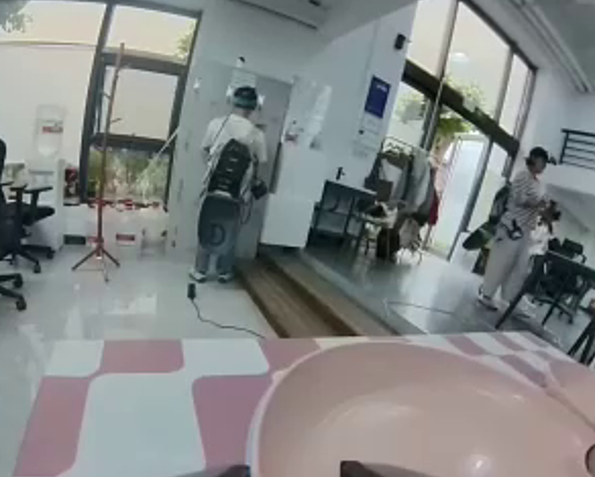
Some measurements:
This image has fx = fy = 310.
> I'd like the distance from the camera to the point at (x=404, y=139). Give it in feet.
14.8ft or so.
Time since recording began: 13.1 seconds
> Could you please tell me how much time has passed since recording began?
13.1 seconds
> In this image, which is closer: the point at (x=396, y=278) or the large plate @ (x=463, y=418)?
It looks like the large plate @ (x=463, y=418) is nearer.
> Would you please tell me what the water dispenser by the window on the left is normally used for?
It is normally used for serving drinking water.
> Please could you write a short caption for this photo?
Bright room beyond a checkered tabletop
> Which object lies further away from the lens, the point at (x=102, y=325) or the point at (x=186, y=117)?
Looks like the point at (x=186, y=117).
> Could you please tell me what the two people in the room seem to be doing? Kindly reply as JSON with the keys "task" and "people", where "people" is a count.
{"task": "standing in the room wearing backpack-like gear", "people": 2}
